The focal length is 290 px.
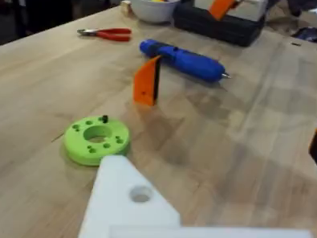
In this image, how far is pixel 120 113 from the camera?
1.594ft

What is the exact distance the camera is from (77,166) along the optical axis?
1.258ft

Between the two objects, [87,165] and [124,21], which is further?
[124,21]

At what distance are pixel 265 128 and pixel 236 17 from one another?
41.7cm

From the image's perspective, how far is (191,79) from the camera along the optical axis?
0.60 m

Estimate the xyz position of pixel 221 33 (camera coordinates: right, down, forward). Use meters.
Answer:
(0.170, -0.231, 0.785)

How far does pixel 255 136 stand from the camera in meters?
0.46

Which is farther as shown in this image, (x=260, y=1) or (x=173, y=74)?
(x=260, y=1)

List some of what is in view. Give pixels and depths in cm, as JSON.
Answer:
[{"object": "green disc", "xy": [97, 139], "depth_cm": 42.3}, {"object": "blue screwdriver", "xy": [184, 59], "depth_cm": 60.0}]

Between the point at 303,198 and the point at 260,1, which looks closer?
the point at 303,198

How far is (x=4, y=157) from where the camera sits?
15.30 inches

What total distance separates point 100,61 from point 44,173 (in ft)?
1.08

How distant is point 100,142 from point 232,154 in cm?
19.2

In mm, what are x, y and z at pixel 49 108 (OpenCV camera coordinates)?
(-174, -17, 484)

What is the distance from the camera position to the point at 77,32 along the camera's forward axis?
76.1 centimetres

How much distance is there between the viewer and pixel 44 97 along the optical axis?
1.670 ft

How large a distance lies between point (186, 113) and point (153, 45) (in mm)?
219

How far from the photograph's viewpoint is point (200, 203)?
1.140 ft
